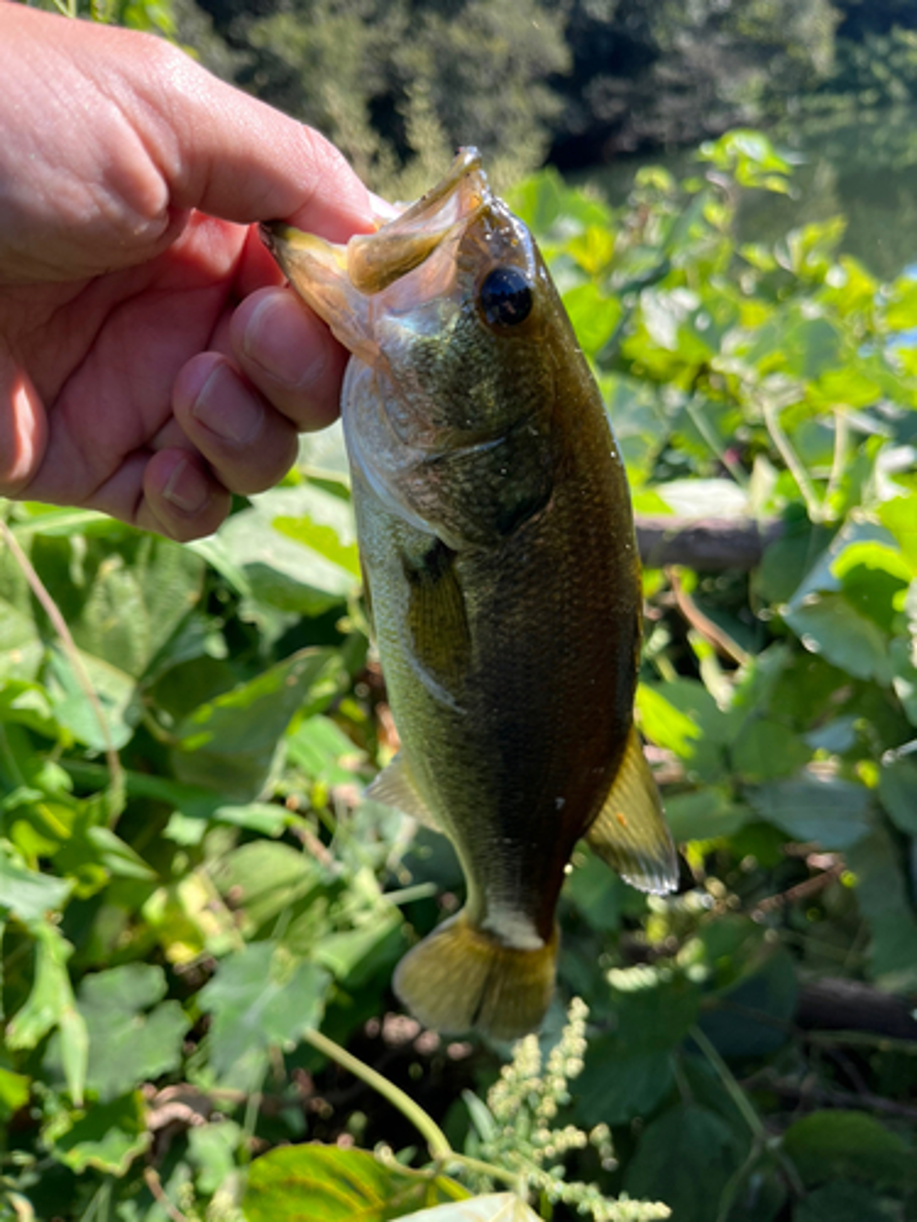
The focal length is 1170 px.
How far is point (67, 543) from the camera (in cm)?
36.9
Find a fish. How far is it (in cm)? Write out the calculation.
Position in the image: (490, 582)
Edge pixels: (460, 150), (541, 1022)
Size in pixels = √((541 - 460)² + (1022 - 150)²) = 876 px
True size ≈ 21.0 cm
Distance = focal length · true size / size in pixels = 1170 · 21.0 / 876 = 28.0 cm
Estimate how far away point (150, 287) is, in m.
0.335
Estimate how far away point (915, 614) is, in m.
0.386
